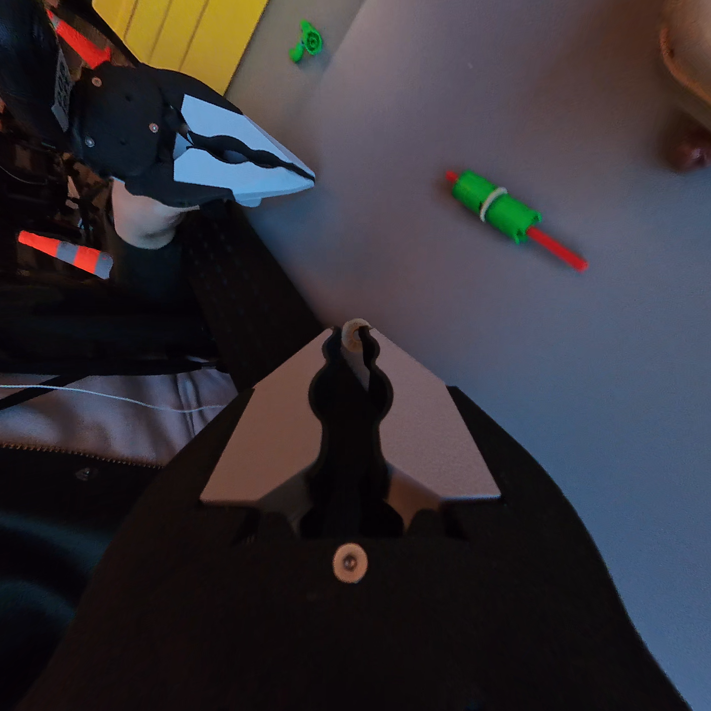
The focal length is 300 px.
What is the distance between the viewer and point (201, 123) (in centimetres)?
21.8

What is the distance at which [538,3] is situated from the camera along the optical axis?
0.559ft

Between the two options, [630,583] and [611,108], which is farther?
[611,108]

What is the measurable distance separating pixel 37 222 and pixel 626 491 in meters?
3.810

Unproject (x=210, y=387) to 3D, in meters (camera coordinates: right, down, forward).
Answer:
(-0.169, 0.038, 0.349)

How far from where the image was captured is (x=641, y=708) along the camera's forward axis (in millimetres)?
37

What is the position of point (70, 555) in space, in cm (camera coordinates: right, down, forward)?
(-18.7, 13.1, 19.6)

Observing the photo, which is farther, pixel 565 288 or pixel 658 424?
pixel 565 288

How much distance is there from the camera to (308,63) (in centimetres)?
28.4

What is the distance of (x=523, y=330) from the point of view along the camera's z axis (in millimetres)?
158

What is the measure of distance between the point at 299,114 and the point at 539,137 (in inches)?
8.85

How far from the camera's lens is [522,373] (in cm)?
15.6

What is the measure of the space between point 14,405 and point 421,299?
33.3 centimetres

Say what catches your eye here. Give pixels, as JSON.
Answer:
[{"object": "small pale ring", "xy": [352, 334]}]

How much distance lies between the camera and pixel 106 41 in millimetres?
3277

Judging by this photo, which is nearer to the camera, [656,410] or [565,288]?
[656,410]

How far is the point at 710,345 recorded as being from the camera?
0.119 m
